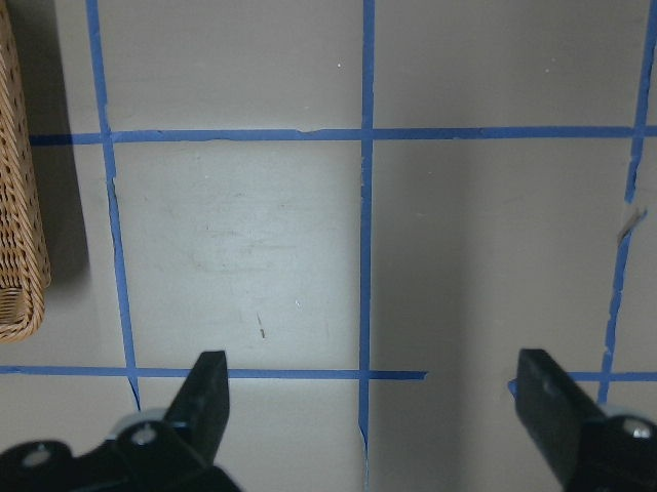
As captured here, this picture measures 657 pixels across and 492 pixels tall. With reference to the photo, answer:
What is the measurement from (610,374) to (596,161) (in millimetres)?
213

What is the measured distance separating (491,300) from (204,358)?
14.80 inches

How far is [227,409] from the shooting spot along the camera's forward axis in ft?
0.474

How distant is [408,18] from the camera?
0.408m

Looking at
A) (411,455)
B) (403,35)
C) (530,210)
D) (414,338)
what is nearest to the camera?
(403,35)

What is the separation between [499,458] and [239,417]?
0.904ft

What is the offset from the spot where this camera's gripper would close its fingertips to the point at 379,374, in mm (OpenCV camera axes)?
(31, 93, 326)

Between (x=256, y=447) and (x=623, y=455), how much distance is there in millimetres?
477

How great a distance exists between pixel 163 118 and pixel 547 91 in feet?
1.119

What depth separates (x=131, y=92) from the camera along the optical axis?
1.413 ft

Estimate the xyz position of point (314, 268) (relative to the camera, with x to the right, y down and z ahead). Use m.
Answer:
(-0.021, 0.023, 0.462)

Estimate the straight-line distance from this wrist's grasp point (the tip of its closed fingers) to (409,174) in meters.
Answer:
0.302

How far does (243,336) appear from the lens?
0.482 m

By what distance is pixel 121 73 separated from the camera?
1.401 feet

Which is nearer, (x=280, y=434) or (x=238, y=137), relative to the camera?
(x=238, y=137)

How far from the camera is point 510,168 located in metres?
0.433

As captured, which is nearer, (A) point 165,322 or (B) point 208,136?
(B) point 208,136

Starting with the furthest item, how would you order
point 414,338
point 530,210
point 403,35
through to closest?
point 414,338 → point 530,210 → point 403,35

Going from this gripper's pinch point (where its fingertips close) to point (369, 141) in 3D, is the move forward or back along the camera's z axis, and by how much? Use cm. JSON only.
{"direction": "forward", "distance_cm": 27.4}

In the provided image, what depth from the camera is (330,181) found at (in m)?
0.443

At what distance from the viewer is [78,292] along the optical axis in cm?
47.7

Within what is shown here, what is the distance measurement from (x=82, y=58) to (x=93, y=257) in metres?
0.184

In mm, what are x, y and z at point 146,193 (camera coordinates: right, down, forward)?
(-179, -48, 452)

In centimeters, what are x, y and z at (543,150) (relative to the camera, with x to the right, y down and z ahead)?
(18.4, -8.4, 42.8)

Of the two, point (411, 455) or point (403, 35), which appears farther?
point (411, 455)

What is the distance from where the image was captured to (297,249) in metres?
0.459

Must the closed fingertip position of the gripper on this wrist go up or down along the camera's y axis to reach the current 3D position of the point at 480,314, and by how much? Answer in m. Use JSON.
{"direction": "down", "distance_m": 0.029}
